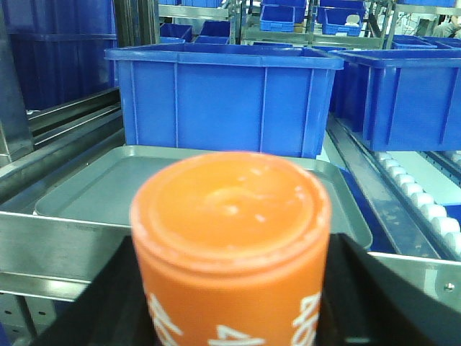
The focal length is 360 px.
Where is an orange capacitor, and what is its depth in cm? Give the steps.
Location: (230, 231)
Edge pixels: (135, 249), (328, 249)
Apparent size = 328 - 135 = 193 px
Physical size ~ 4.3 cm
Depth = focal length * physical size / apparent size = 360 * 4.3 / 193 = 8.0 cm
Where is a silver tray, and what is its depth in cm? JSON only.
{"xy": [86, 187], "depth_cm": 46.8}
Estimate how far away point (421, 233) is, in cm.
36.4
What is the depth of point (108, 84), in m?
1.060
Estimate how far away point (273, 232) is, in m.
0.076
